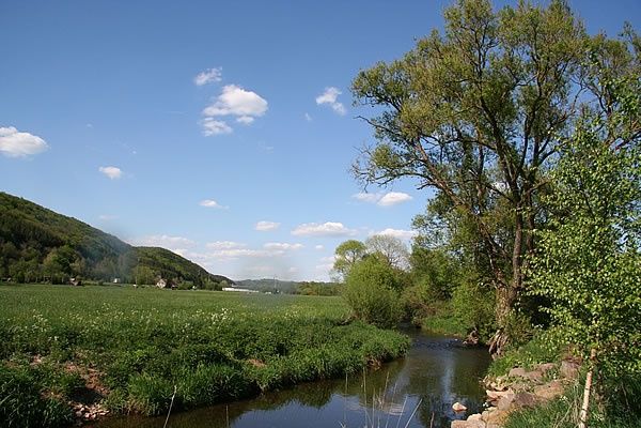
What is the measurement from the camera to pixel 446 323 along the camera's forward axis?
4569cm

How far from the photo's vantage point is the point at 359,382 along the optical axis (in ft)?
64.7

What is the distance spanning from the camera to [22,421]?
35.5 ft

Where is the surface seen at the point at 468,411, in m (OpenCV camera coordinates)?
(4.87, 6.48, 15.51)

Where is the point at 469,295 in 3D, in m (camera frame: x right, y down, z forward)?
(9.43, 5.17, 29.83)

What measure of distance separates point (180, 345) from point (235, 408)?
327 centimetres

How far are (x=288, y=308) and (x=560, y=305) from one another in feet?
106

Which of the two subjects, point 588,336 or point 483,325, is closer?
point 588,336

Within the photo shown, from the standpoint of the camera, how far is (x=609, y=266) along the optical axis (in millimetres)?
7168

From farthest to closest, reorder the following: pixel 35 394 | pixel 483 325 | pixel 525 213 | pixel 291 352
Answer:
pixel 483 325 > pixel 291 352 > pixel 35 394 > pixel 525 213

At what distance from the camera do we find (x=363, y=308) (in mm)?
33594

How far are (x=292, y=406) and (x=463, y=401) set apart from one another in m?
6.14

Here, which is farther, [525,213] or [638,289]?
[525,213]

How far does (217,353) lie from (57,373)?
5.50m

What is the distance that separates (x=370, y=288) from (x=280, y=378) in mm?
17670

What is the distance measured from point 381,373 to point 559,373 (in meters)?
10.1

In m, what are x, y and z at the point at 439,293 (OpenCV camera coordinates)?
(11.98, 8.01, 47.44)

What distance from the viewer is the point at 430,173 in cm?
2355

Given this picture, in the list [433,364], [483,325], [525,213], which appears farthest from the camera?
[483,325]

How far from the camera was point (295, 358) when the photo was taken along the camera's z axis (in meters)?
19.7

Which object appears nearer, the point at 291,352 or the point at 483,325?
the point at 291,352

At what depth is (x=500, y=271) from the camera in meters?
24.1

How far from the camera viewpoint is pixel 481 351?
30969 mm
